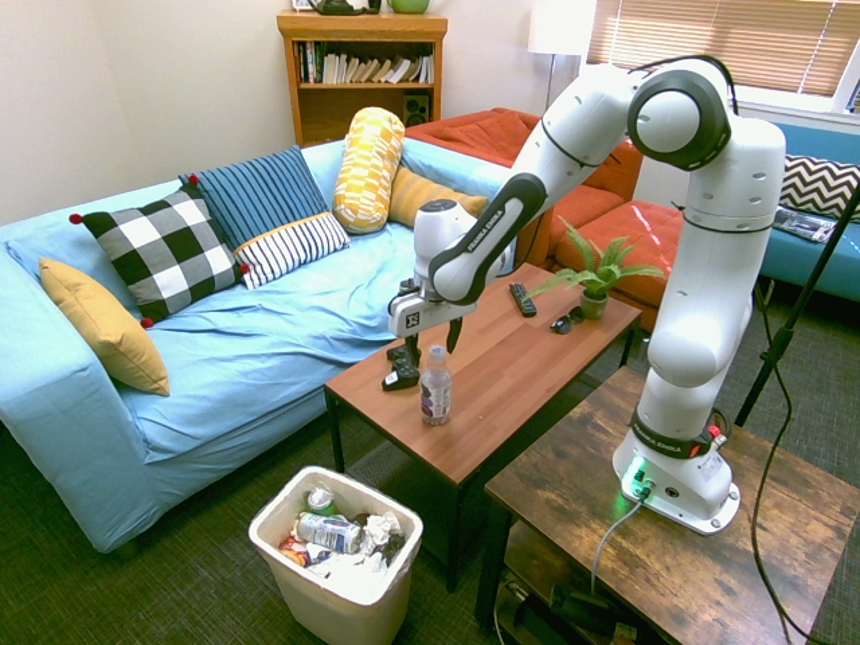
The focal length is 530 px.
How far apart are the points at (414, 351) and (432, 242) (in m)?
0.25
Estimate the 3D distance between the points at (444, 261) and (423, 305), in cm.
18.6
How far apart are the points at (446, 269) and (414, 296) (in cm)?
17.8
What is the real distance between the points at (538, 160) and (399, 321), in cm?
40.1
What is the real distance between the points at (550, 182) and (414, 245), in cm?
29.8
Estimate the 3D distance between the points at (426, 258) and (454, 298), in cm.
13.0
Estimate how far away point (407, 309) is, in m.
1.01
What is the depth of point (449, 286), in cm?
86.4
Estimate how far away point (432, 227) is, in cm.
93.4
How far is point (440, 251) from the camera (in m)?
0.95
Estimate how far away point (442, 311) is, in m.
1.07
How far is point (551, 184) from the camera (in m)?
0.77
